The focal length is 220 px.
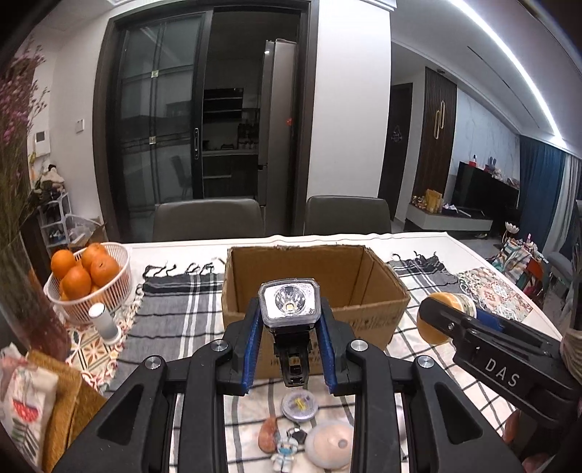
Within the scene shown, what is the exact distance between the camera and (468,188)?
2.516m

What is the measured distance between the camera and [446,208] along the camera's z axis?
2408 mm

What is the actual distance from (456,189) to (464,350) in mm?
3565

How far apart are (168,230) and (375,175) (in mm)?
1485

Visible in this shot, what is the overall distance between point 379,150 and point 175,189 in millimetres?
1535

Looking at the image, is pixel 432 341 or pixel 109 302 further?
pixel 109 302

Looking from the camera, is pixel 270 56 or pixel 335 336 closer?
pixel 335 336

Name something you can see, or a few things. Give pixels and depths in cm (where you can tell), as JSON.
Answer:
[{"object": "open cardboard box", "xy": [382, 287], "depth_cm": 32.2}, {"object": "small figurine", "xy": [283, 449]}, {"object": "woven box", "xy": [68, 410]}, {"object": "black flashlight", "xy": [288, 303], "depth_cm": 9.3}, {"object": "pinkish dome", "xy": [329, 444]}, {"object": "round clear tin", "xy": [300, 405]}]

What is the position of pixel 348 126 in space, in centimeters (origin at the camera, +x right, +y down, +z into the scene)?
(41.3, -83.7, 134.7)

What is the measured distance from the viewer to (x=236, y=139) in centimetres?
327.3

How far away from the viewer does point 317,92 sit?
1.199 meters

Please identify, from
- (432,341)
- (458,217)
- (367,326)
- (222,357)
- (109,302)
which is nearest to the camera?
(222,357)

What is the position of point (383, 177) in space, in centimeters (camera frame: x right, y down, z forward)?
(152.1, -111.9, 322.0)

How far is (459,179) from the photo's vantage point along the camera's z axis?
2464 millimetres

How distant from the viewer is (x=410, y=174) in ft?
8.413

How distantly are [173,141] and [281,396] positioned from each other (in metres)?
1.570

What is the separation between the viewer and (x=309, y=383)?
29.4 centimetres

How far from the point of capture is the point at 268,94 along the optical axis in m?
1.357
